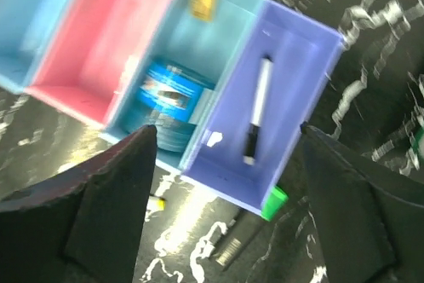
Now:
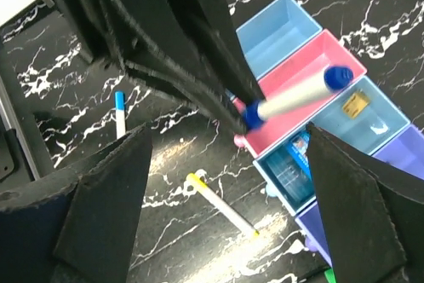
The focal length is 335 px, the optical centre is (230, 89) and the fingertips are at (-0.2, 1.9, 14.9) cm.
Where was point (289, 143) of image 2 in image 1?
[138, 90]
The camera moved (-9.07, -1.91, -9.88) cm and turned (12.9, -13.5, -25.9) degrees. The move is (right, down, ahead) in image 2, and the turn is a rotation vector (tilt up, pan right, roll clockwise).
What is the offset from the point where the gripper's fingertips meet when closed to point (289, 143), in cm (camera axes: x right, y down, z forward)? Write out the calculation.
Same point in image 1: (138, 90)
Lens distortion: small
With the camera's turn undone = (138, 90) rotated by (-12.9, 13.5, 25.9) degrees = (208, 141)
Parallax in x = 208 − 289 = -81 px
Pixels from centre = 208 − 230 = -22 px
Depth = (focal length × move right − pixels from centre × move ahead) ÷ parallax = (335 × (-9.07) − (-22) × (-9.88)) ÷ (-81) = (-3038.45 − 217.36) ÷ (-81) = -3255.81 ÷ (-81) = 40.2 cm
Right of the camera = (x − centre x) × depth ÷ focal length = (289 − 230) × 40.2 ÷ 335 = 7.1 cm
Down from the camera = (y − centre y) × depth ÷ focal length = (143 − 89) × 40.2 ÷ 335 = 6.5 cm
Offset = (right, down, depth) − fingertips = (7.1, 6.5, 40.2) − (-0.2, 1.9, 14.9) = (7.3, 4.6, 25.3) cm
Would closing now pinch that exact spot? no
